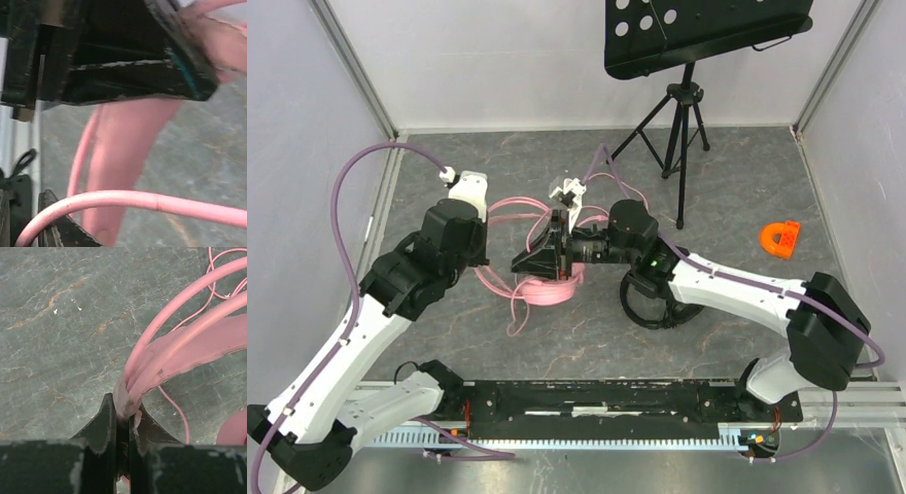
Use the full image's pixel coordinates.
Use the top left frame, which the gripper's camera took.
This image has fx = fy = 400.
From where the picture was taken, the spot at (64, 26) is about 5.5 in away.
From where the picture was taken, the spot at (230, 180) is about 18.2 in away.
From where the picture was taken, the spot at (215, 57) is about 7.3 in away.
From where the picture was taken, the spot at (157, 237) is about 17.2 in away.
From where the picture was taken, the spot at (103, 39) is about 6.7 in away.
From where the picture was taken, the spot at (65, 97) is about 7.1 in away.
Relative to the camera, the spot at (40, 65) sits at a depth of 6.2 in.
The Euclidean distance from the spot at (65, 97) to the spot at (215, 57) measures 2.6 in.
